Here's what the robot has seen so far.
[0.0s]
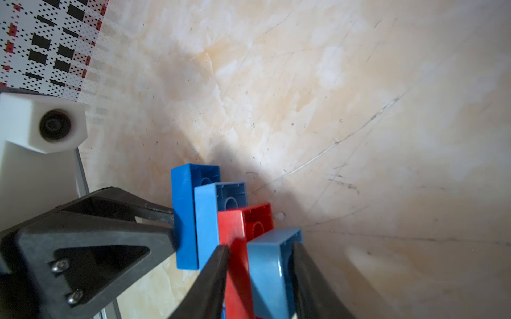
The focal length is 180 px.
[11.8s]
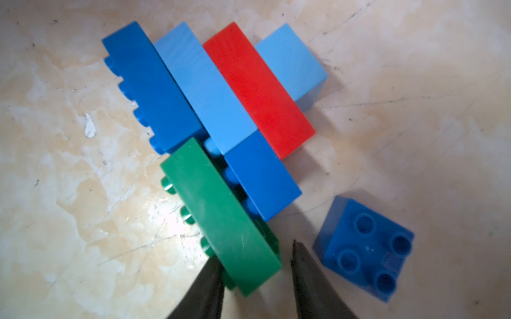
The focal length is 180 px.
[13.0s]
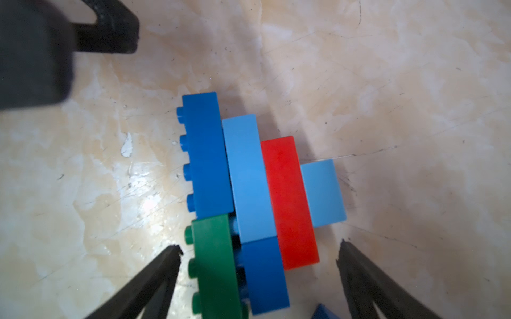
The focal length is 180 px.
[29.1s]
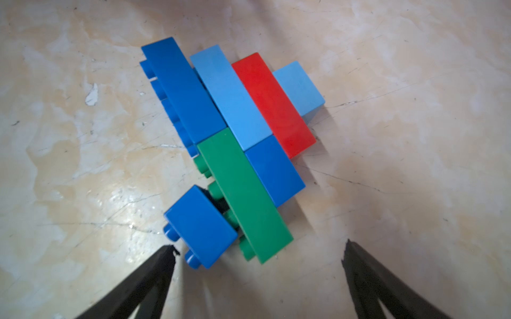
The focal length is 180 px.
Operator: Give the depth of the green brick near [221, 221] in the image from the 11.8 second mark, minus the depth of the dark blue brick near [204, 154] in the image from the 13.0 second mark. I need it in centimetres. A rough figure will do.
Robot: -2 cm
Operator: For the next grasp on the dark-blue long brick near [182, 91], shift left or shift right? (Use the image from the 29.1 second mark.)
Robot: Left
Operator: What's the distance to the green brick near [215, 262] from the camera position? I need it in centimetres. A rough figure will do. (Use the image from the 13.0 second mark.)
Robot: ~9 cm
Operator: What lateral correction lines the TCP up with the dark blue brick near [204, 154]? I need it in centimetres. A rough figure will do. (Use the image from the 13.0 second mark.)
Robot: Left: 3 cm
